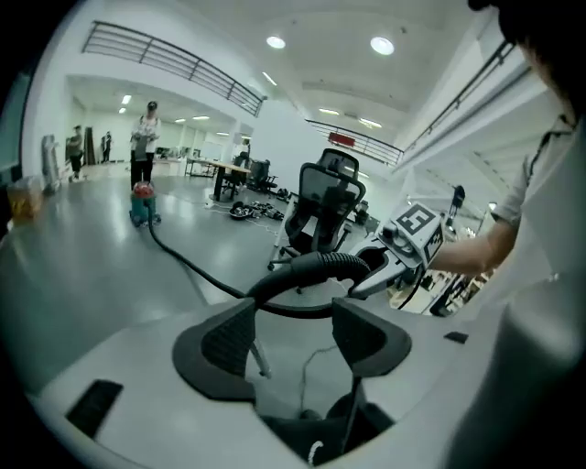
1. Is it the surface at (x=273, y=244) or the surface at (x=317, y=151) that's farther from the camera?
The surface at (x=317, y=151).
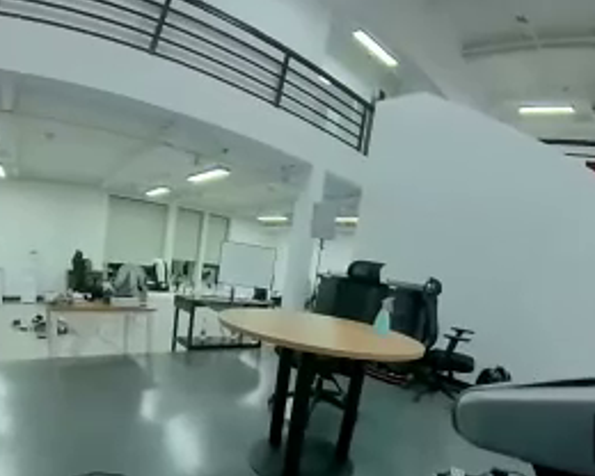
2. Is it the surface at (x=110, y=440) or the surface at (x=145, y=419) that's farther from the camera?
The surface at (x=145, y=419).
